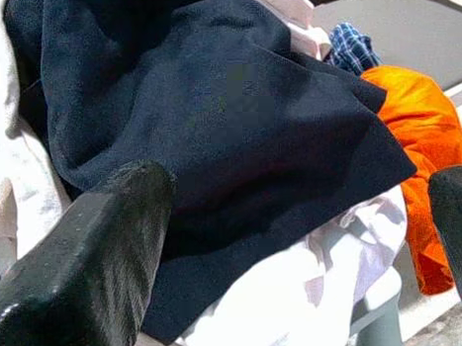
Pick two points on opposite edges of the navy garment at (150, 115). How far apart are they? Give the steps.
Real size ≈ 15.5 cm
Opposite edges: (61, 177), (283, 23)
Size in pixels = √((283 − 61)² + (177 − 23)²) = 270 px
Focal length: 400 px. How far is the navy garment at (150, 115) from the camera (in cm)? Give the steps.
Depth = focal length × real size ÷ size in pixels = 400 × 15.5 ÷ 270 = 23.0 cm
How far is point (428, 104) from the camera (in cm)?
32.5
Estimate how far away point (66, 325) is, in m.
0.06
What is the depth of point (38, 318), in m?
0.05
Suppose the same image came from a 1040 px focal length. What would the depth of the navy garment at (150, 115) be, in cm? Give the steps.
Depth = focal length × real size ÷ size in pixels = 1040 × 15.5 ÷ 270 = 59.7 cm
